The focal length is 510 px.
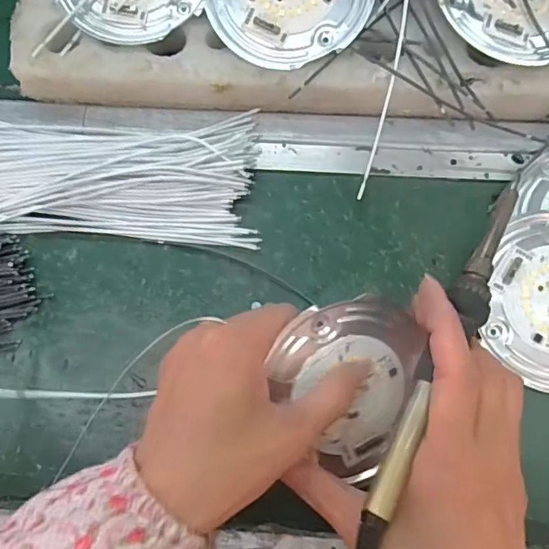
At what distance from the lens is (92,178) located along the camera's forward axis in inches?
12.25

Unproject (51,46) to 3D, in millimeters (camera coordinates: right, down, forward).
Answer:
(-144, -147, 319)

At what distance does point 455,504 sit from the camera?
8.22 inches

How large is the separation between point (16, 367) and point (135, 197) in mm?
124

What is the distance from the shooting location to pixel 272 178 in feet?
1.098

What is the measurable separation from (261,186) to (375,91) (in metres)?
0.093

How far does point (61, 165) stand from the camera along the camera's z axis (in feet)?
1.026

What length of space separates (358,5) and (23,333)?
0.945ft

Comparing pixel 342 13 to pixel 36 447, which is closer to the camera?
pixel 36 447

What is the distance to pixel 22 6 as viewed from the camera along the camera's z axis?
0.329 m

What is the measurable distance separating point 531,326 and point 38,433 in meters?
0.292

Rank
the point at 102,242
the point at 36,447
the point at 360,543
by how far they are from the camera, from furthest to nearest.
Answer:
1. the point at 102,242
2. the point at 36,447
3. the point at 360,543

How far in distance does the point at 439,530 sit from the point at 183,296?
18.1 centimetres

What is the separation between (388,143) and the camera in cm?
34.2

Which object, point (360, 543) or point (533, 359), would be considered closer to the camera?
point (360, 543)

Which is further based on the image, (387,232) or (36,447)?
(387,232)

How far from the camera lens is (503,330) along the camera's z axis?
1.017 ft

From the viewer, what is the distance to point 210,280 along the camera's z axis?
1.026 feet

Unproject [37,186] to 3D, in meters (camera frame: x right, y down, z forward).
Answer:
(-0.148, -0.055, 0.310)

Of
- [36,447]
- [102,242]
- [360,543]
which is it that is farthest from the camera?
[102,242]

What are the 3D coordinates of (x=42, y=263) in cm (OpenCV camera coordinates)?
(-14.5, -0.7, 31.1)

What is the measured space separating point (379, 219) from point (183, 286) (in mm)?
132

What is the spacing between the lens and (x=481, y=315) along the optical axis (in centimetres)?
24.3
